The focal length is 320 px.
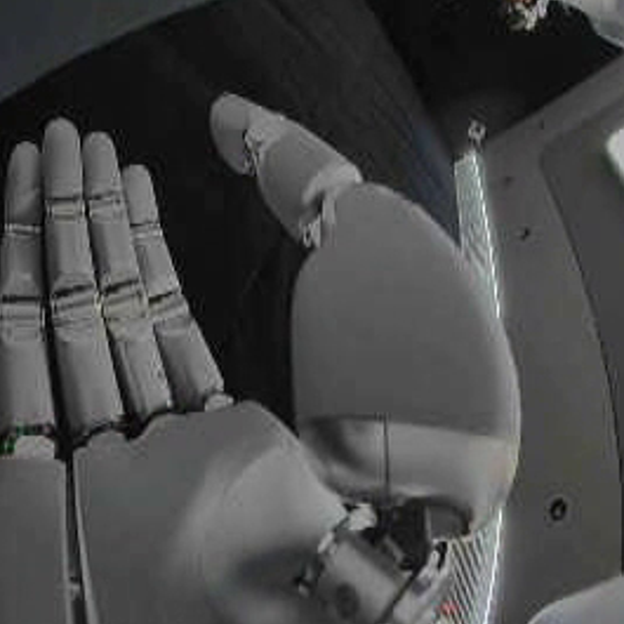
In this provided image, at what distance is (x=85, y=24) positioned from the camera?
0.641 ft

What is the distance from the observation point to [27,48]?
147 millimetres

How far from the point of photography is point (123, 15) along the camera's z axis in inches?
9.40

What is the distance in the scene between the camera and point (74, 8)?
0.163 meters

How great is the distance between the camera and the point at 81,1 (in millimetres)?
164

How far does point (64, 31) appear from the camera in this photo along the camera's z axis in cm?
17.6

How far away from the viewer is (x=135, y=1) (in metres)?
0.237
